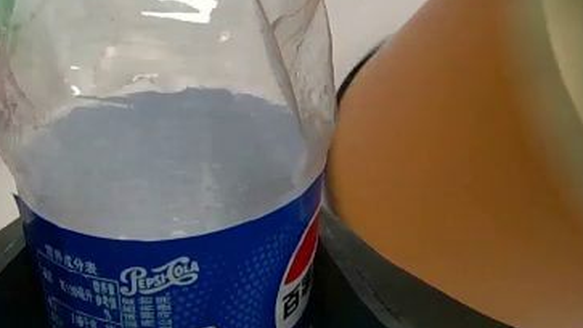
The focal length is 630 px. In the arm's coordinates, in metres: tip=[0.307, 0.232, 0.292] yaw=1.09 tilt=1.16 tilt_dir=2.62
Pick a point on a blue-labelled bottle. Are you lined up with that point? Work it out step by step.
Blue-labelled bottle: at (164, 153)
Spot straight below the gripper: (185, 216)
Gap right in the picture: about -0.005 m
Gap up in the picture: about -0.001 m
Picture right, in the arm's axes = (cos(yaw), sin(yaw)) = (cos(1.09), sin(1.09)) = (0.462, 0.887)
Picture up, in the arm's axes = (-sin(yaw), cos(yaw)) = (-0.887, 0.462)
Move = gap right * picture right + gap up * picture up = -0.005 * (0.462, 0.887) + (-0.001) * (-0.887, 0.462) = (-0.001, -0.005) m
Goal = tip + move = (0.307, 0.232) + (-0.001, -0.005) = (0.306, 0.227) m
Length of the move = sqrt((-0.001)^2 + (-0.005)^2) = 0.005 m
Lined up (within 0.02 m)? 0.005 < 0.02, so yes
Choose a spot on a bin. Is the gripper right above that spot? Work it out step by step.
Bin: at (453, 169)
Spot straight below the gripper: (185, 216)
Gap right in the picture: about 0.122 m
Gap up in the picture: about 0.040 m
Picture right, in the arm's axes = (cos(yaw), sin(yaw)) = (cos(1.09), sin(1.09)) = (0.462, 0.887)
Picture up, in the arm's axes = (-sin(yaw), cos(yaw)) = (-0.887, 0.462)
Move = gap right * picture right + gap up * picture up = 0.122 * (0.462, 0.887) + 0.040 * (-0.887, 0.462) = (0.021, 0.127) m
Goal = tip + move = (0.307, 0.232) + (0.021, 0.127) = (0.328, 0.359) m
Length of the move = sqrt(0.021^2 + 0.127^2) = 0.129 m
Lined up (within 0.02 m)? 0.129 >= 0.02, so no
